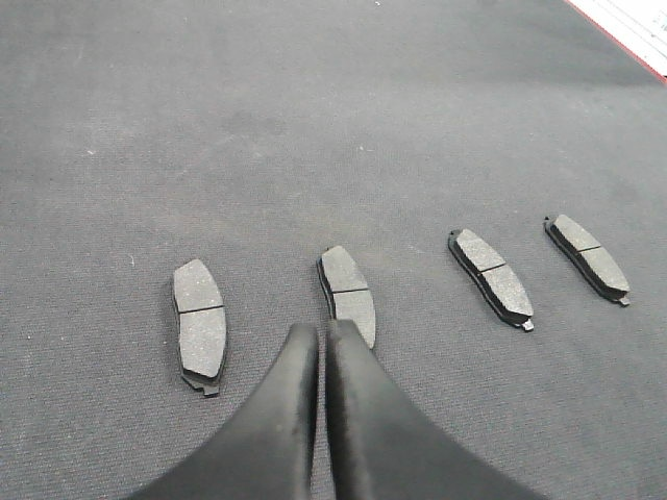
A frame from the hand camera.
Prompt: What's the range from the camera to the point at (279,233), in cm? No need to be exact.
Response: 46 cm.

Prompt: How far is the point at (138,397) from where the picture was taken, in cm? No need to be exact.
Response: 34 cm.

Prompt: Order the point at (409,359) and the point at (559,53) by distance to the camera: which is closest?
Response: The point at (409,359).

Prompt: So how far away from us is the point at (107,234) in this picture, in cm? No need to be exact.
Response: 42 cm.

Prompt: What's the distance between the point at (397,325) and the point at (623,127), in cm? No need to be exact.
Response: 53 cm.

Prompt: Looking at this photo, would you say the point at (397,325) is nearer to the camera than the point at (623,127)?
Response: Yes.

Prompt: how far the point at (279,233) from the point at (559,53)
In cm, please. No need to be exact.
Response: 68 cm.

